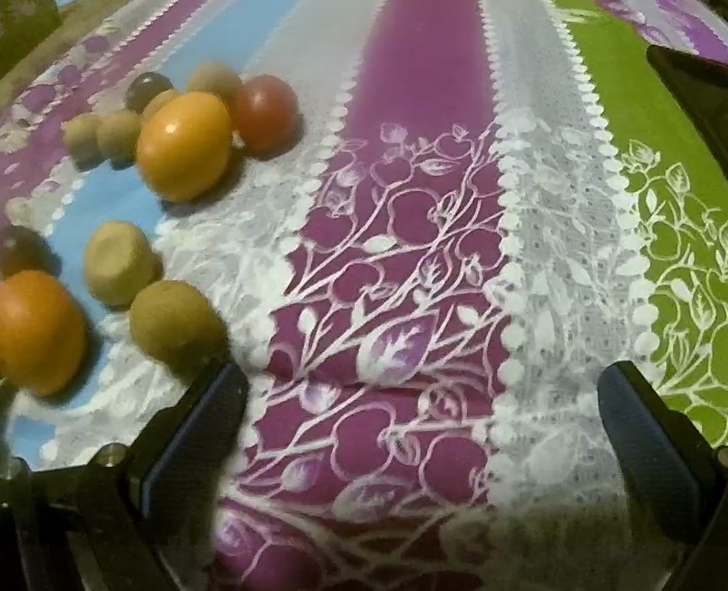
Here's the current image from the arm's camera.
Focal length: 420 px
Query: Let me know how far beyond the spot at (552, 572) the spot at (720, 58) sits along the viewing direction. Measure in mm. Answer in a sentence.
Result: Along the optical axis, the spot at (720, 58) is offset behind the spot at (552, 572) by 96 mm.
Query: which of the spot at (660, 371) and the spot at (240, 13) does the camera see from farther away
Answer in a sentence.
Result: Between the spot at (660, 371) and the spot at (240, 13), the one lying at greater depth is the spot at (240, 13).
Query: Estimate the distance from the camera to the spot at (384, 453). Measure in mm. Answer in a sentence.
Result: Relative to the camera, the spot at (384, 453) sits at a depth of 92 mm.
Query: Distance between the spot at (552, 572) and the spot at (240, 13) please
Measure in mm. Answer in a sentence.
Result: Measured point to point, the spot at (552, 572) and the spot at (240, 13) are 321 mm apart.
